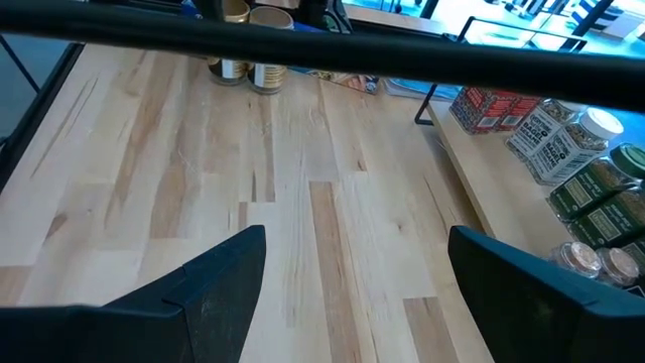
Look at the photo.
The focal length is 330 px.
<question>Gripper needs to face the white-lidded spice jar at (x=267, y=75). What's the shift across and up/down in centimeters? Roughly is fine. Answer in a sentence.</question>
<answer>The alignment correction needed for the white-lidded spice jar at (x=267, y=75) in the end effector's frame is 10 cm to the left and 4 cm up.</answer>
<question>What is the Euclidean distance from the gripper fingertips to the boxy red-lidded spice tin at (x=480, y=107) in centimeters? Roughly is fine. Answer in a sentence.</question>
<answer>The boxy red-lidded spice tin at (x=480, y=107) lies roughly 44 cm from the fingertips.</answer>
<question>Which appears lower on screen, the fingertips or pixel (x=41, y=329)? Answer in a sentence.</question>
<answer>In the 2D image, pixel (x=41, y=329) appears lower than the fingertips.</answer>
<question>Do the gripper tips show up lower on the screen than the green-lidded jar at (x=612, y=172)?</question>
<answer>Yes.</answer>
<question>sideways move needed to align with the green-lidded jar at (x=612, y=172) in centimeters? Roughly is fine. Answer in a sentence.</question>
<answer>Lining my fingers up with the green-lidded jar at (x=612, y=172) takes a sideways move of 31 cm to the right.</answer>
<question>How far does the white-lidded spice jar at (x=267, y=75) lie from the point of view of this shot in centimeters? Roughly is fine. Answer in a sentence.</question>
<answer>Measured from the camera, the white-lidded spice jar at (x=267, y=75) is 48 cm away.</answer>
